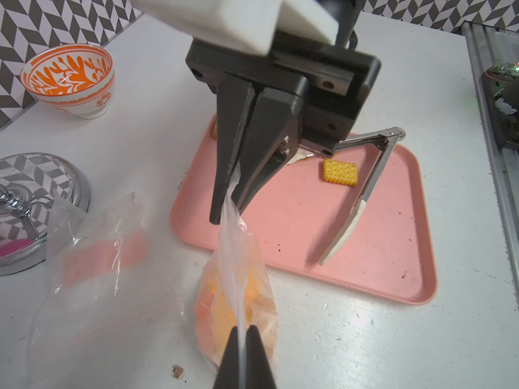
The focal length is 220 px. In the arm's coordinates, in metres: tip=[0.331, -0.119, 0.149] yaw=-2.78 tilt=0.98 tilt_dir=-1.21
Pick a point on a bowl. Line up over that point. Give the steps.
Bowl: pixel (69, 84)
Going straight down, the gripper lands at: (231, 332)
Gap right in the picture ≈ -0.255 m
Gap up in the picture ≈ 0.324 m
Picture right, in the arm's axes = (cos(yaw), sin(yaw)) = (cos(-2.78), sin(-2.78)) = (-0.935, -0.354)
Picture up, in the arm's axes = (-sin(yaw), cos(yaw)) = (0.354, -0.935)
Move = gap right * picture right + gap up * picture up = -0.255 * (-0.935, -0.354) + 0.324 * (0.354, -0.935) = (0.353, -0.213) m
Goal = tip + move = (0.331, -0.119) + (0.353, -0.213) = (0.684, -0.332) m
Length of the move = sqrt(0.353^2 + (-0.213)^2) = 0.412 m
Lined up before the move (within 0.02 m)? 0.412 >= 0.02, so no
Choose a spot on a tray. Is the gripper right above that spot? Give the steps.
Tray: pixel (344, 252)
Going straight down, the gripper lands at: (231, 332)
Gap right in the picture ≈ 0.132 m
Gap up in the picture ≈ 0.076 m
Picture right, in the arm's axes = (cos(yaw), sin(yaw)) = (cos(-2.78), sin(-2.78)) = (-0.935, -0.354)
Picture up, in the arm's axes = (-sin(yaw), cos(yaw)) = (0.354, -0.935)
Move = gap right * picture right + gap up * picture up = 0.132 * (-0.935, -0.354) + 0.076 * (0.354, -0.935) = (-0.097, -0.118) m
Goal = tip + move = (0.331, -0.119) + (-0.097, -0.118) = (0.234, -0.237) m
Length of the move = sqrt((-0.097)^2 + (-0.118)^2) = 0.153 m
Lined up (within 0.02 m)? 0.153 >= 0.02, so no
